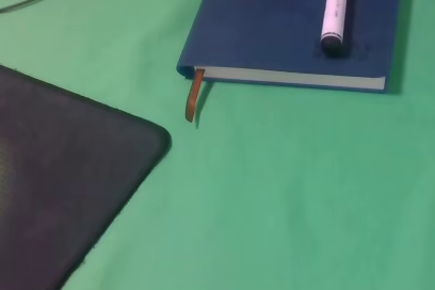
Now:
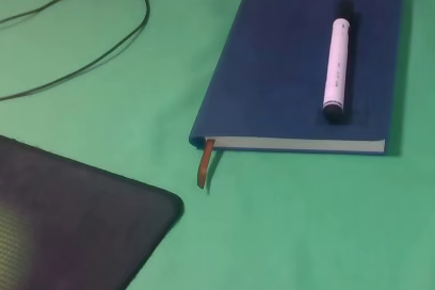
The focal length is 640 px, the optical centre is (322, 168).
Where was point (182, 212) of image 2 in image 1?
[169, 146]
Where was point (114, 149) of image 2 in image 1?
[97, 76]
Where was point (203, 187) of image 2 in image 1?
[191, 120]
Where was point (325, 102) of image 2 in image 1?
[323, 34]
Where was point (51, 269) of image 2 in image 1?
[31, 202]
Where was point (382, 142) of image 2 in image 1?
[382, 79]
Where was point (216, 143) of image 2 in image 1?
[206, 73]
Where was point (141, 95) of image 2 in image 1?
[126, 17]
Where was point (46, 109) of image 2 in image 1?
[24, 28]
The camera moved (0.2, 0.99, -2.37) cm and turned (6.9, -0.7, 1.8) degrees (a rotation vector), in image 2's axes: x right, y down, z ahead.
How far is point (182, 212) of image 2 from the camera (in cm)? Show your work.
Match in image 1: (169, 146)
Lens distortion: small
With the camera's turn undone = (169, 146) rotated by (-6.9, 0.7, -1.8) degrees = (177, 228)
Parallax in y = 228 - 212 = 16 px
Pixels from centre = 228 - 168 = 60 px
Depth = (focal length * move down - pixels from centre * move ahead) / parallax = (640 * 0.99 - 60 * (-2.37)) / 16 = (633.6 - (-142.2)) / 16 = 775.8 / 16 = 48.5 cm
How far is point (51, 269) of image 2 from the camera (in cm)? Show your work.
Match in image 1: (31, 202)
Lens distortion: small
With the camera's turn undone = (31, 202) rotated by (-6.9, 0.7, -1.8) degrees = (39, 289)
Parallax in y = 289 - 269 = 20 px
Pixels from centre = 289 - 168 = 121 px
Depth = (focal length * move down - pixels from centre * move ahead) / parallax = (640 * 0.99 - 121 * (-2.37)) / 20 = (633.6 - (-286.77)) / 20 = 920.37 / 20 = 46.0 cm
